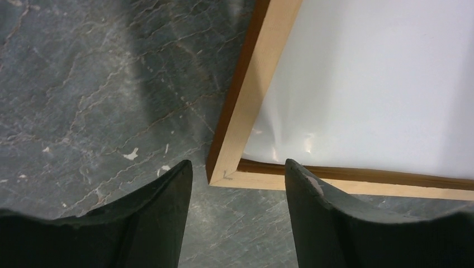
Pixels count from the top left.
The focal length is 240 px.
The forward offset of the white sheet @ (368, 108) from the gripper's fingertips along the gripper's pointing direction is 4.3 cm.
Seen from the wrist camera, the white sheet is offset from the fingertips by 9.4 cm to the right.
